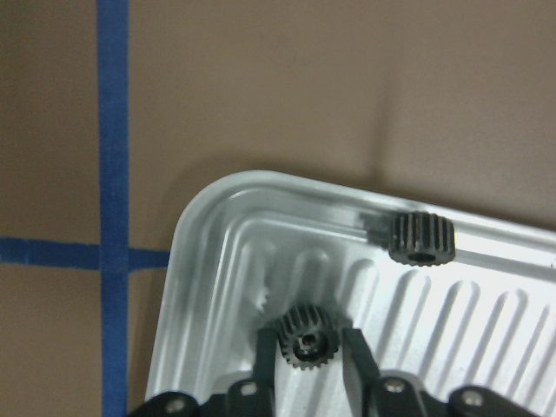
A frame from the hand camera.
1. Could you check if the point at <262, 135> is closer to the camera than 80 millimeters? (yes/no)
No
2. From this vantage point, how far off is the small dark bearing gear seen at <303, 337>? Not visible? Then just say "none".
149 millimeters
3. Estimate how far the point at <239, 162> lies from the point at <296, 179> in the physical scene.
22 millimeters
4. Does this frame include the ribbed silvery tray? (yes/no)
Yes
